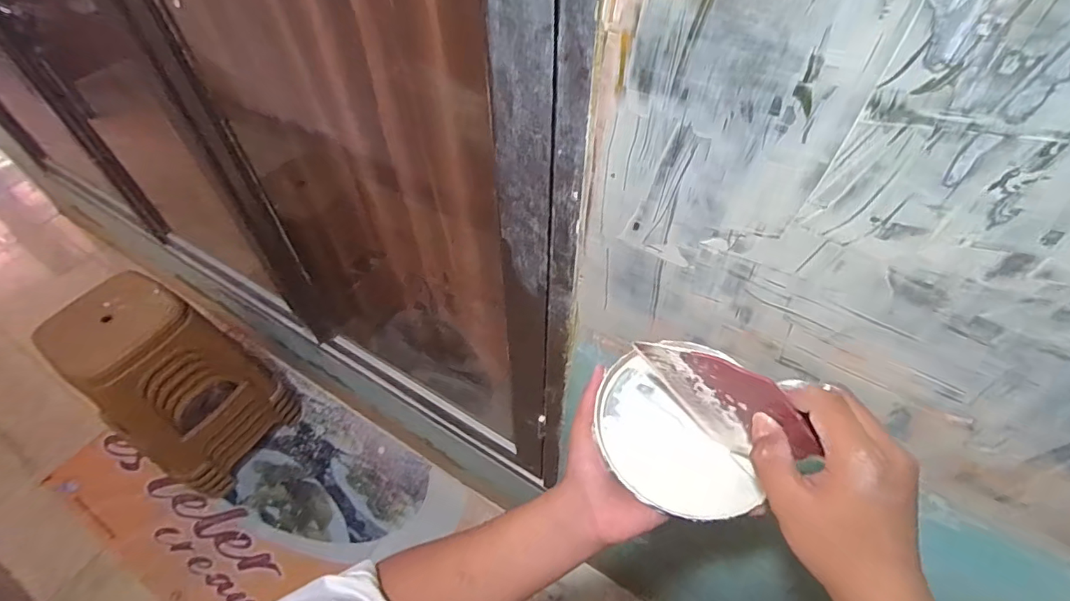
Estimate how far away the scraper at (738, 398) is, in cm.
34.7
